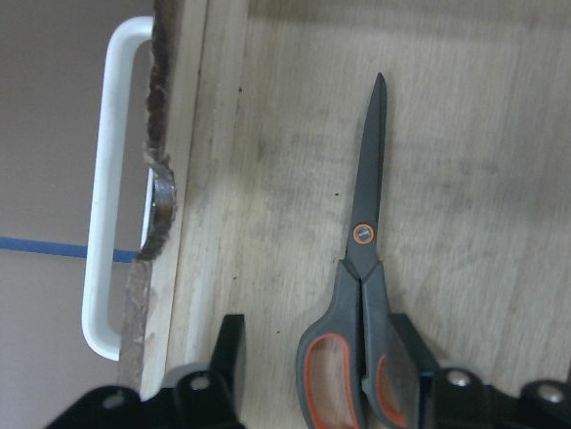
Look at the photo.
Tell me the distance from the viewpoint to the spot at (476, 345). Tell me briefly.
23.1 cm.
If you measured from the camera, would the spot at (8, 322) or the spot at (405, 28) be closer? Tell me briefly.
The spot at (405, 28) is closer.
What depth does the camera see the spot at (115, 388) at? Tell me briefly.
Looks like 10.1 cm.
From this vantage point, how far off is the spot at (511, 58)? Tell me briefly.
Approximately 21.5 cm.
